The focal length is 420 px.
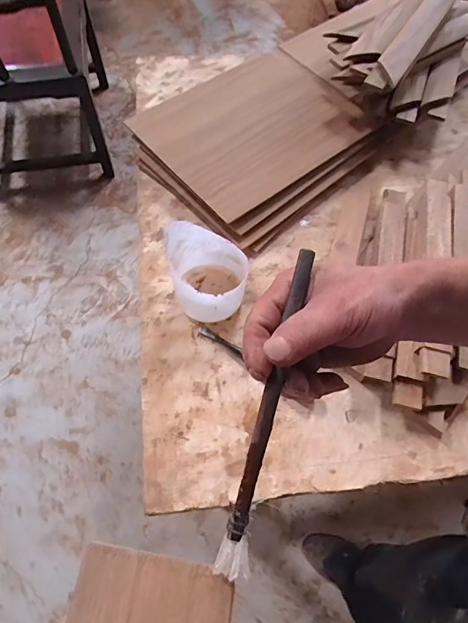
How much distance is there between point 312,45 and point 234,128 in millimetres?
241

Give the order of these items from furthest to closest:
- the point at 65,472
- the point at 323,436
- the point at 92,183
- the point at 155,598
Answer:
1. the point at 92,183
2. the point at 65,472
3. the point at 323,436
4. the point at 155,598

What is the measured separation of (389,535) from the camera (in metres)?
1.11

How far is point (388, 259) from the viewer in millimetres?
564

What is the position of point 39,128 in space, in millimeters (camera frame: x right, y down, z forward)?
(-808, -759, 1749)

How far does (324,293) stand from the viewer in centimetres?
26.0

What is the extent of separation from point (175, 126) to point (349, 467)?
0.54 meters

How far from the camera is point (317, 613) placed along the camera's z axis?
1036 millimetres

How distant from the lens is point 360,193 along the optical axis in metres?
0.67

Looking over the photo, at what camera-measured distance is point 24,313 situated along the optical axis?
136.9 centimetres

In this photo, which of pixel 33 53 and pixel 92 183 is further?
pixel 92 183

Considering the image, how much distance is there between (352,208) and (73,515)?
103.8 centimetres

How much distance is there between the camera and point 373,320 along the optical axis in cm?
25.5

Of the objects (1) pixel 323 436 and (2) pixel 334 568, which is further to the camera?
(2) pixel 334 568

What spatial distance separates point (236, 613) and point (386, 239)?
0.97 m

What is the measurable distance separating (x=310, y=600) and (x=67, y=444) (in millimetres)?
759

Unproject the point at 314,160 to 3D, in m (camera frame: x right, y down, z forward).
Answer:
(0.128, -0.240, 0.668)

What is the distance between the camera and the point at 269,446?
50.3 cm

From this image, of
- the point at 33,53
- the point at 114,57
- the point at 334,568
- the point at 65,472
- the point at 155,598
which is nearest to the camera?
the point at 155,598

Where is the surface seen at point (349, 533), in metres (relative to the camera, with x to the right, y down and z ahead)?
(0.303, 0.583, 1.109)

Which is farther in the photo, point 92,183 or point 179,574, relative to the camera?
point 92,183

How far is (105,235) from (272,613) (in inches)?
49.29

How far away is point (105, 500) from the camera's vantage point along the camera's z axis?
3.733ft
